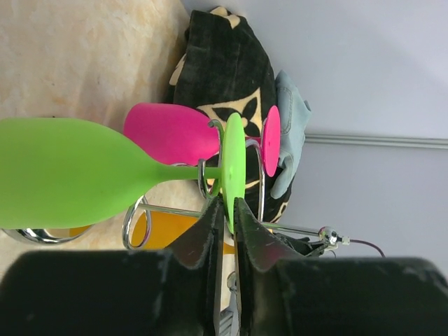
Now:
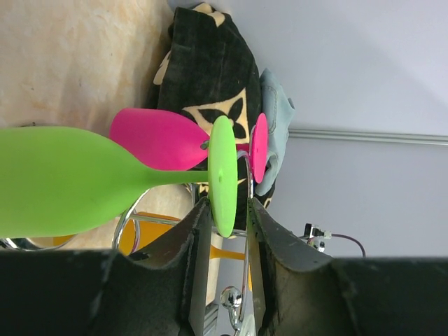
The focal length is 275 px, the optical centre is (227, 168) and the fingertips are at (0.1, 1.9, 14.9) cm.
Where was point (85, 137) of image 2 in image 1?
[95, 130]
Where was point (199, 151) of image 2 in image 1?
[210, 147]
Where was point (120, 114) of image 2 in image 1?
[133, 108]
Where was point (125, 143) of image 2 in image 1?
[137, 139]
